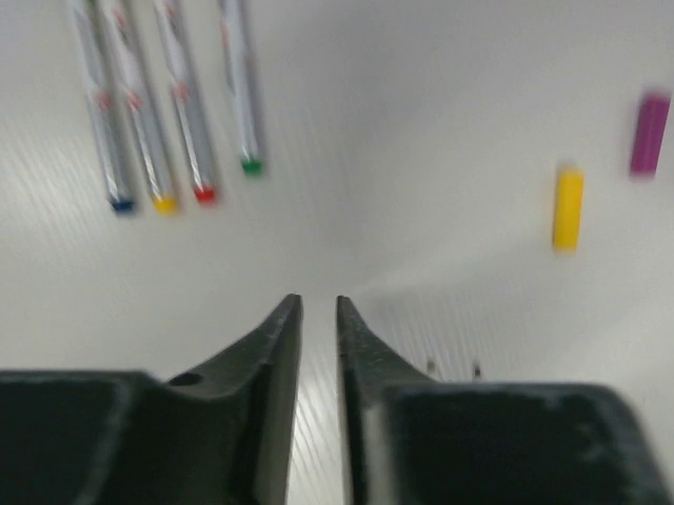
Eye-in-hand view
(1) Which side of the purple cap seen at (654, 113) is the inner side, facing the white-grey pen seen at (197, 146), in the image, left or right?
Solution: left
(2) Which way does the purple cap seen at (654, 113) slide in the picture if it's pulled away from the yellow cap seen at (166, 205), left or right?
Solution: right
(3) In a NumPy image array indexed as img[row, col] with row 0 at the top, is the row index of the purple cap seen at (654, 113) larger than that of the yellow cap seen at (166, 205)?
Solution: no
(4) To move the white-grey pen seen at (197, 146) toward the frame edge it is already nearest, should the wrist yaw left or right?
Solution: right
